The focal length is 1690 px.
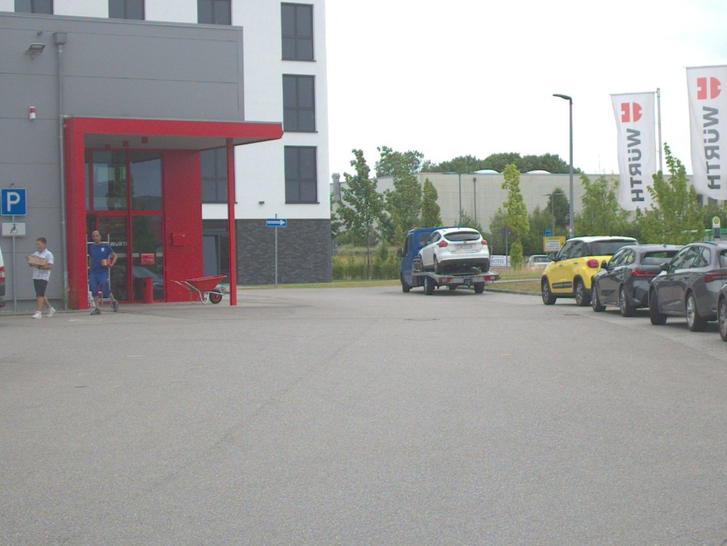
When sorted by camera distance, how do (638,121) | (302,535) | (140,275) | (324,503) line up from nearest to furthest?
(302,535), (324,503), (140,275), (638,121)

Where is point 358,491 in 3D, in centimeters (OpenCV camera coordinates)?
(-3, 132, 1032)

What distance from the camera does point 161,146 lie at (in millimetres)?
44027

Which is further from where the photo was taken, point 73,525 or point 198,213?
point 198,213

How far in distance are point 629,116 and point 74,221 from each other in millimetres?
23679

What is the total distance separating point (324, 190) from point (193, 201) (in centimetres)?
3182

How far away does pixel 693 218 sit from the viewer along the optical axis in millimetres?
51857

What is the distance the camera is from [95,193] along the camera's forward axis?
126 feet

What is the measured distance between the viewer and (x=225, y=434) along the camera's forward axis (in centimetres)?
1339

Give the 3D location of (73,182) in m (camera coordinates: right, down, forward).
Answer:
(-6.64, -2.05, 38.74)

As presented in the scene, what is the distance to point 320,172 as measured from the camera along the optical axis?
250 feet

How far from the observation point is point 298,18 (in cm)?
7552

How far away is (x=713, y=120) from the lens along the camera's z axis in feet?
162

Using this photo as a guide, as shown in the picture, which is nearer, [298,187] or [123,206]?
[123,206]

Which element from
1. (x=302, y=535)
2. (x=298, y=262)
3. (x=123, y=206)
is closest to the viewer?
(x=302, y=535)

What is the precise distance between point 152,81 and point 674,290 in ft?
50.4

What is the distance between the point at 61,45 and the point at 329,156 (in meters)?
37.9

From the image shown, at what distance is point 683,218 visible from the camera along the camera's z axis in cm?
5166

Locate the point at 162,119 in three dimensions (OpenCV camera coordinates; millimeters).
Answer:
(-4676, -3530, 39198)

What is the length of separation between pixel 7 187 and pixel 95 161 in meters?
2.05

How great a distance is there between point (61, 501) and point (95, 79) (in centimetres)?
2994

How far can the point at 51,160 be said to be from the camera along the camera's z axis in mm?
38545

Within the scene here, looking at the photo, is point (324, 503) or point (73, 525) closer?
point (73, 525)
